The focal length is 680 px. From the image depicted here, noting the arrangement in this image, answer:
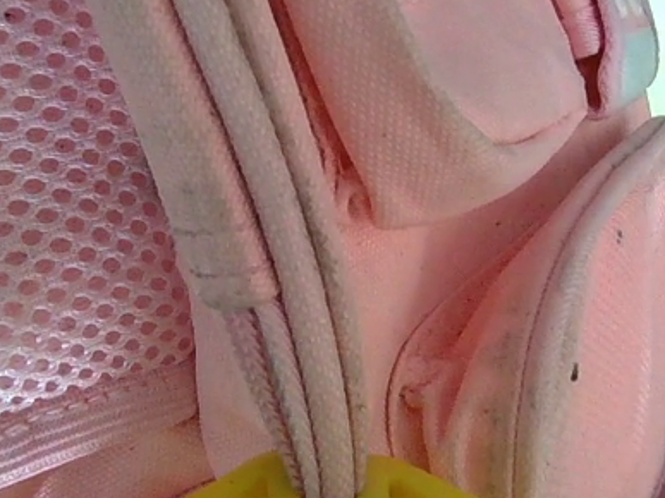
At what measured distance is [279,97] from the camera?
0.071 metres

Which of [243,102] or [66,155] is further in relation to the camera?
[66,155]

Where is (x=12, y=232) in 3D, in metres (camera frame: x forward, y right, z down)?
(0.099, -0.047, -0.002)

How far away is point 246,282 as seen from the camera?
0.234ft

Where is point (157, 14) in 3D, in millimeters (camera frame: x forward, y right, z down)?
(64, -17, -22)

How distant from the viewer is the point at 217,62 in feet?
0.218

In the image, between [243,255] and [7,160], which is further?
[7,160]

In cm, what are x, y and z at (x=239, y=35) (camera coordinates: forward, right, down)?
(6.8, -0.9, -2.2)

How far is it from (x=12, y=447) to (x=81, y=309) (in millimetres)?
24

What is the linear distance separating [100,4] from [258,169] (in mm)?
22

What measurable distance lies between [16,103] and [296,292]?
5.1 cm

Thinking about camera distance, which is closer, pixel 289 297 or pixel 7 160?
pixel 289 297

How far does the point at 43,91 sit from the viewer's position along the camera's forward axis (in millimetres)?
93

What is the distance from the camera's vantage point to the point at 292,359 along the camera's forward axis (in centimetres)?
7.4

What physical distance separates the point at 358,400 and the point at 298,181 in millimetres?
27

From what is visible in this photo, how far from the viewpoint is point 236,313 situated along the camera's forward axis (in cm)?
7.4

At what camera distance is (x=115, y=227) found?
10.5 cm

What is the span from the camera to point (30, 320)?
103 mm

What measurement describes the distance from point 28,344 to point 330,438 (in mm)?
56

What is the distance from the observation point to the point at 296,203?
7.2cm
